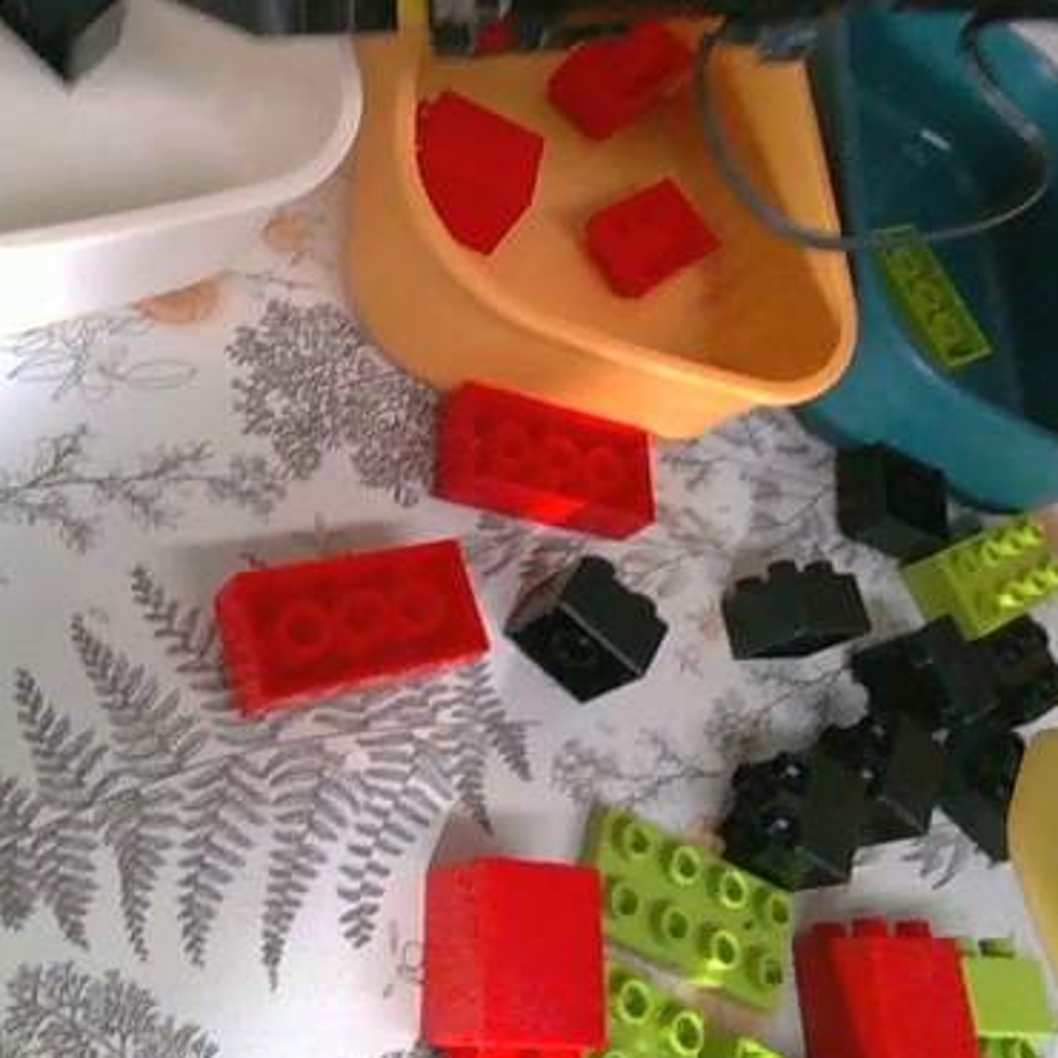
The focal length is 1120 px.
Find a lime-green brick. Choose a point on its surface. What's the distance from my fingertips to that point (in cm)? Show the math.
Where the fingertips would meet: pixel (460, 798), depth ≈ 9.4 cm
Lime-green brick: pixel (704, 919), depth ≈ 29.6 cm
Forward = object depth - fingertip depth = 29.6 - 9.4 = 20.2 cm
Right of the fingertips ≈ 6.9 cm
Down from the fingertips ≈ 10.7 cm
Straight-line distance = √(forward² + right² + down²) = √(20.2² + 6.9² + 10.7²) = 23.9 cm
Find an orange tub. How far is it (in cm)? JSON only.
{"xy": [750, 330], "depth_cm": 38.9}
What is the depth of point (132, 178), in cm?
33.0
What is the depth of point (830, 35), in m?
0.439
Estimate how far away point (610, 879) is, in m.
0.289
